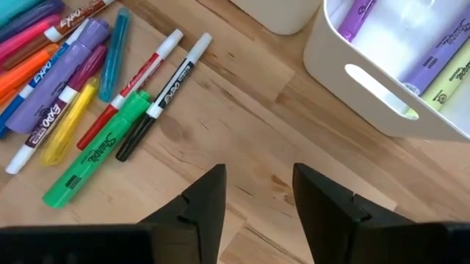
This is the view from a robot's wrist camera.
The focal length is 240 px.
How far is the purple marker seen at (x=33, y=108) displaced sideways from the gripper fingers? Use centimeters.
18.6 cm to the left

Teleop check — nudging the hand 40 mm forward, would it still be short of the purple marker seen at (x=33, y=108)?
yes

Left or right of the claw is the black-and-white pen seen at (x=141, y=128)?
left

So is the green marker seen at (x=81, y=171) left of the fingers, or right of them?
left

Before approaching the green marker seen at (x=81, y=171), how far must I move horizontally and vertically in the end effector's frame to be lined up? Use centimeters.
14.3 cm to the left; 4.4 cm down

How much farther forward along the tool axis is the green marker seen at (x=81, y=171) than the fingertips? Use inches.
3.0 in

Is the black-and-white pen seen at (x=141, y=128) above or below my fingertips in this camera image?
above

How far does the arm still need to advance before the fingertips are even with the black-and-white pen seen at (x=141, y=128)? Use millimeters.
98 mm

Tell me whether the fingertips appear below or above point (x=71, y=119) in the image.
below

